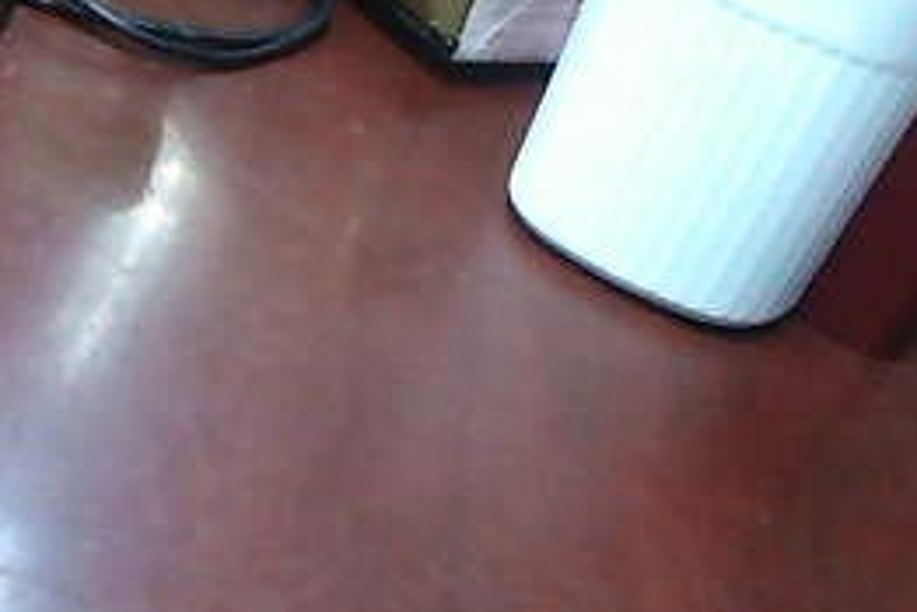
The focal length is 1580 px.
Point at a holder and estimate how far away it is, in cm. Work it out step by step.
Position in the image: (740, 85)
Opposite edges: (575, 17), (885, 162)
Span in pixels = √((885 - 575)² + (162 - 17)²) = 342 px
Actual span ≈ 8.5 cm
Distance = focal length × actual span / span in pixels = 1580 × 8.5 / 342 = 39.3 cm
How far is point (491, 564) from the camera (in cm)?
31.5
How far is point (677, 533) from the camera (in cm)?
34.4
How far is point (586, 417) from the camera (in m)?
0.368
